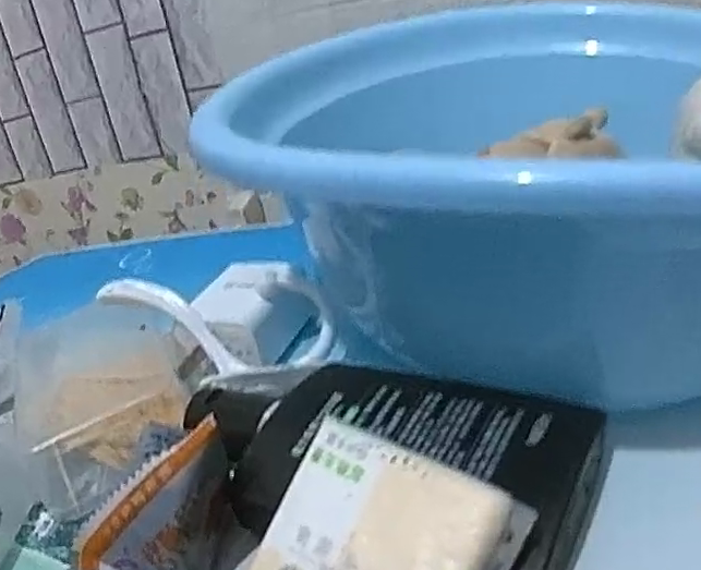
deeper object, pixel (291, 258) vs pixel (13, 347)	Pixel (291, 258)
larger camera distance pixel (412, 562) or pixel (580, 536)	Pixel (580, 536)
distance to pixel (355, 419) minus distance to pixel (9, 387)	-9cm
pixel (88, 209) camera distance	104cm
